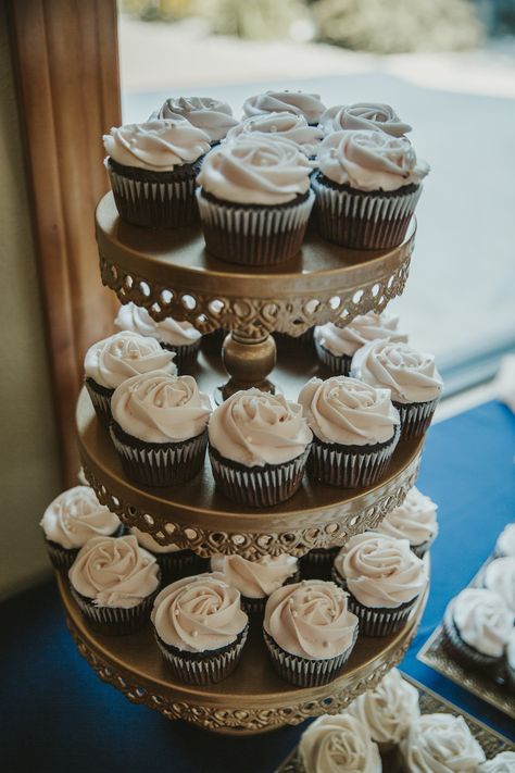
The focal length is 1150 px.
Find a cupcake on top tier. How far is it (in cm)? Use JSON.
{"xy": [254, 200], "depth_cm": 67.6}
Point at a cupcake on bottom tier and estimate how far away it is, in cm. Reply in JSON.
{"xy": [200, 627], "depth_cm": 78.5}
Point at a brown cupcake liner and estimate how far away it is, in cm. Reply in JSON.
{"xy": [253, 229], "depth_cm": 67.7}
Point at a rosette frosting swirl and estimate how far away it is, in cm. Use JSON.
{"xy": [255, 171], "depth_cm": 67.3}
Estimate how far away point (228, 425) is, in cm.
73.9
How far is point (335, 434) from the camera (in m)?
0.76
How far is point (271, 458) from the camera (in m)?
0.73
